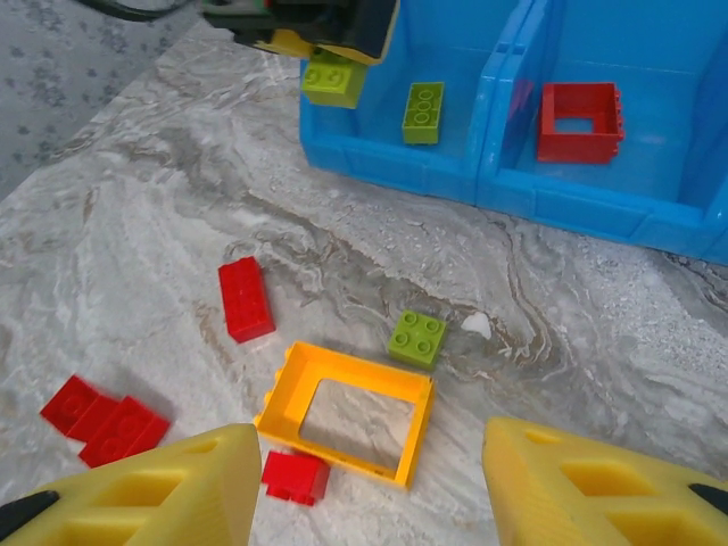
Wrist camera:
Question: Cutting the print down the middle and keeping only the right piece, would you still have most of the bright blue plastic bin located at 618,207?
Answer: yes

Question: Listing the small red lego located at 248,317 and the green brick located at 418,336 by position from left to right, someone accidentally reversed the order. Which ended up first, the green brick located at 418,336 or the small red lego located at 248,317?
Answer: the green brick

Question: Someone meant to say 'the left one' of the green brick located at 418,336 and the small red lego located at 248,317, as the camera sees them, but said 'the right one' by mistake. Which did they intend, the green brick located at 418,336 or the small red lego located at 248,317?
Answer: the small red lego

